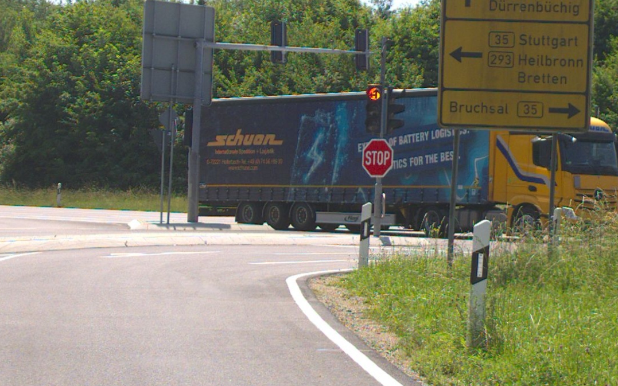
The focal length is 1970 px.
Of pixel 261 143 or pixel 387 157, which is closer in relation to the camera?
pixel 387 157

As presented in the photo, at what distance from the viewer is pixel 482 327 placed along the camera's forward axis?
1485 cm

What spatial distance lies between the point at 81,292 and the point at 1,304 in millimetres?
2335

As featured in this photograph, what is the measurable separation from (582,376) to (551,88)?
13.8m

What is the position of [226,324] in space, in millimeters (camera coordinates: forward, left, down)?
(17464, 727, 1163)

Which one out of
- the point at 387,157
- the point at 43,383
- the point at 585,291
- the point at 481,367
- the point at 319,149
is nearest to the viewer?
the point at 43,383

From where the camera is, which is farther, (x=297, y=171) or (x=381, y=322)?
(x=297, y=171)

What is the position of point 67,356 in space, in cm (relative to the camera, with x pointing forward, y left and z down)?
(1430, 176, 118)

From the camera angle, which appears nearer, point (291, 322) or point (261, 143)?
point (291, 322)

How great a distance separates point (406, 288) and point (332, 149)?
37708 mm

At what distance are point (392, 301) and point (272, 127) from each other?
131ft

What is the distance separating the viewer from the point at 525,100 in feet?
84.9

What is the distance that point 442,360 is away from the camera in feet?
47.5

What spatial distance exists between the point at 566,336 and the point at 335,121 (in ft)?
141

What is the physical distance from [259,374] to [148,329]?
348 cm

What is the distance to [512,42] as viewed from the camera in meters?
25.9

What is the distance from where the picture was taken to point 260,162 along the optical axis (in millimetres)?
60913

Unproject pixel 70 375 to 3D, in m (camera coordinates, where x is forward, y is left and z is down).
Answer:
(12.99, 1.57, 1.20)

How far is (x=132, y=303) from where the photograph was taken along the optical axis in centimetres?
1936

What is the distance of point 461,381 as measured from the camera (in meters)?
13.2

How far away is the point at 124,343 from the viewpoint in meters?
15.4

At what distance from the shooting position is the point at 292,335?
16.4 m

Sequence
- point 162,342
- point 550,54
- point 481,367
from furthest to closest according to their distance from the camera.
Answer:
1. point 550,54
2. point 162,342
3. point 481,367
